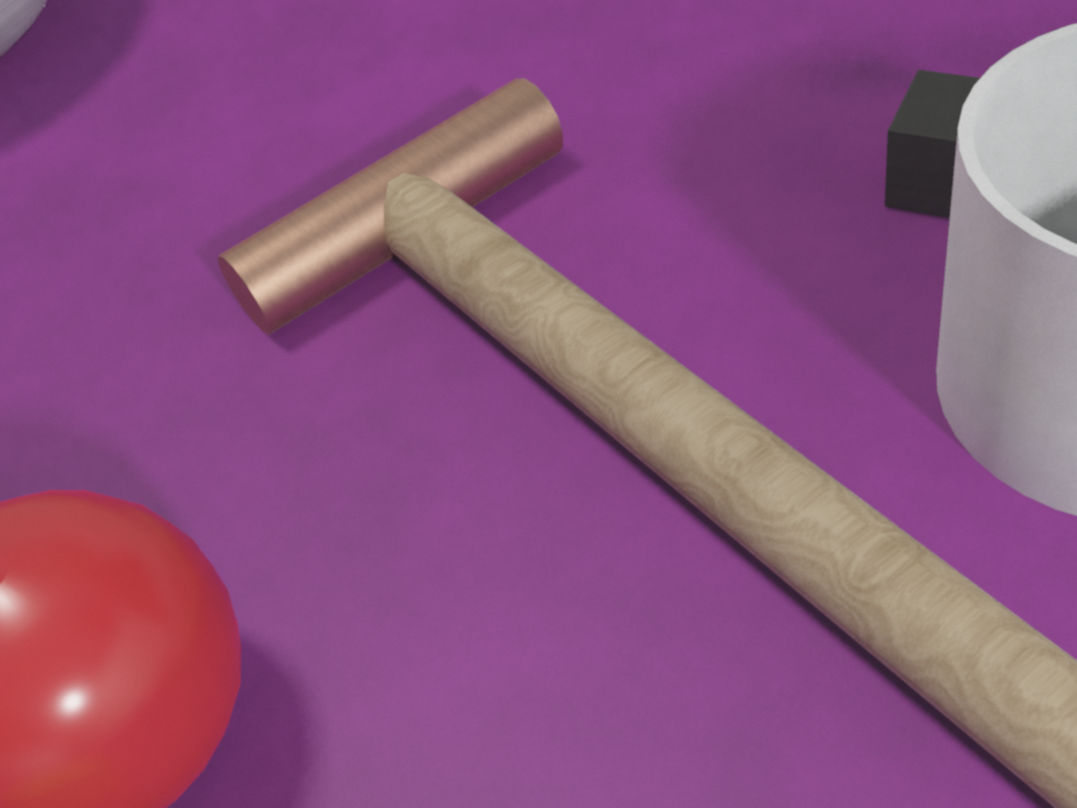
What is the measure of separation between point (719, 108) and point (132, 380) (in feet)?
0.668

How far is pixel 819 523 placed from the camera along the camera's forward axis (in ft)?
0.916

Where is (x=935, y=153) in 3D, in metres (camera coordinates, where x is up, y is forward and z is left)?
(0.068, 0.356, -0.109)

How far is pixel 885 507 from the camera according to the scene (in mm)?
309

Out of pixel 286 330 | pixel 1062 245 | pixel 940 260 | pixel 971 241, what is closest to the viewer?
pixel 1062 245

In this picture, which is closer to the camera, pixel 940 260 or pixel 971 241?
pixel 971 241

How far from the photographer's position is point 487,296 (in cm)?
35.0

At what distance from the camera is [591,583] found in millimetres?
309

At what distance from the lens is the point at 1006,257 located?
0.264m

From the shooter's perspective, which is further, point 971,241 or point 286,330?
point 286,330

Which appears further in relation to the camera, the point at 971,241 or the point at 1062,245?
the point at 971,241

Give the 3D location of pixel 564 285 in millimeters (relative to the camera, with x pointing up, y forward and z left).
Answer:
(31, 344, -7)

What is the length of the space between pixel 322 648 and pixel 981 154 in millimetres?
193

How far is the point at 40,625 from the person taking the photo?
24.4 centimetres

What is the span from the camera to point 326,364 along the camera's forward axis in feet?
1.226

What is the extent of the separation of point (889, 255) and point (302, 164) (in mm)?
198

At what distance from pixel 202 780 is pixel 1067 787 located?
181 millimetres

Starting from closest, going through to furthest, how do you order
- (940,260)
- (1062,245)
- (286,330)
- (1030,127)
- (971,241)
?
1. (1062,245)
2. (971,241)
3. (1030,127)
4. (940,260)
5. (286,330)

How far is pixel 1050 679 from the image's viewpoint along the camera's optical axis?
247 millimetres

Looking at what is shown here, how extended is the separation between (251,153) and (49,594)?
0.237 m

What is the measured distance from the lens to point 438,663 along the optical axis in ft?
0.989

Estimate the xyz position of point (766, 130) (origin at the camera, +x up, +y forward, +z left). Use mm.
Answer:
(87, 411, -72)

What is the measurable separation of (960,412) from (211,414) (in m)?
0.202
